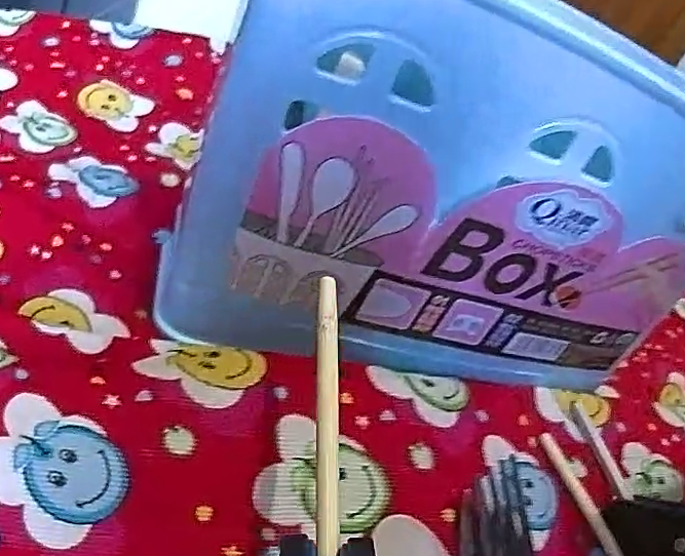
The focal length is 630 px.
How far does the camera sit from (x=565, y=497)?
0.21 m

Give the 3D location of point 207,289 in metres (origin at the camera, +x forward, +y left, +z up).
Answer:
(0.197, 0.042, -0.003)

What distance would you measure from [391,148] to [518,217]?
0.138ft

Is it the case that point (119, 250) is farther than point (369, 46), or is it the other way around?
point (119, 250)

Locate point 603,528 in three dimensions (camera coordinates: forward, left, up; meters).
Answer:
(0.200, -0.094, -0.086)

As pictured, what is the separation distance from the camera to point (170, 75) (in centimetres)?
34.1

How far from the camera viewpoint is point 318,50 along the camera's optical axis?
15.0 cm

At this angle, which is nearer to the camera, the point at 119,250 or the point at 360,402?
the point at 360,402

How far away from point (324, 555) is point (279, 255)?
0.10 meters

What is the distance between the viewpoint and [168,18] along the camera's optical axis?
1.35 m

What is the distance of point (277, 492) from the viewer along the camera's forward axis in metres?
0.16

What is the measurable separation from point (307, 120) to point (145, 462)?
97 mm

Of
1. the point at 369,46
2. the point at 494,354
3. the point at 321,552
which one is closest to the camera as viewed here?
the point at 321,552

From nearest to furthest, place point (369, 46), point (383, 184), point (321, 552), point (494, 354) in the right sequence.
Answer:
point (321, 552) → point (369, 46) → point (383, 184) → point (494, 354)

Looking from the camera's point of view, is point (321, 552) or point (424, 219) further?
point (424, 219)

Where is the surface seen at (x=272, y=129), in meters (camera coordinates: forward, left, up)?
(0.162, 0.018, 0.039)

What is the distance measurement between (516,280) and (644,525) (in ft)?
0.32

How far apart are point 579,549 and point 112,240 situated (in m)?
0.21

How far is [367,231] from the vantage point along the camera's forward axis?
0.18 metres

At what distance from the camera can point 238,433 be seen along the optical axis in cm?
16.7

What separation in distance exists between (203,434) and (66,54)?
26.3cm

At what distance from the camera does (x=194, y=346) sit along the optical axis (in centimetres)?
19.3

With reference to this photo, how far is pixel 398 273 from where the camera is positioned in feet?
0.63
